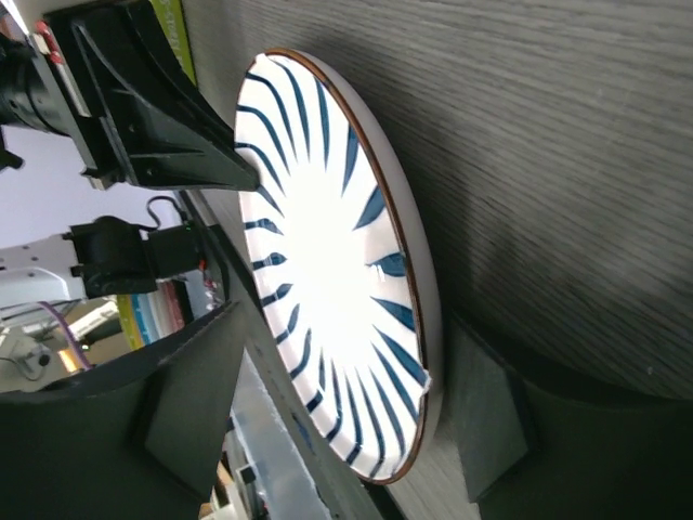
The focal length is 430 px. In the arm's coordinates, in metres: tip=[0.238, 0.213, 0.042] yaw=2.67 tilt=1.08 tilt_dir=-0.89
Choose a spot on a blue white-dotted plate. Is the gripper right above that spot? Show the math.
Blue white-dotted plate: at (338, 248)
Going straight down, the gripper lands at: (391, 293)
Gap right in the picture ~ -0.042 m
Gap up in the picture ~ 0.000 m
Picture right, in the arm's axes = (cos(yaw), sin(yaw)) = (cos(2.67), sin(2.67)) = (-0.891, 0.454)
Picture up, in the arm's axes = (-sin(yaw), cos(yaw)) = (-0.454, -0.891)
Move = gap right * picture right + gap up * picture up = -0.042 * (-0.891, 0.454) + 0.000 * (-0.454, -0.891) = (0.037, -0.019) m
New position = tip + move = (0.238, 0.213) + (0.037, -0.019) = (0.275, 0.194) m
Distance to move = sqrt(0.037**2 + (-0.019)**2) = 0.042 m
Lined up (within 0.02 m)? 0.042 >= 0.02, so no
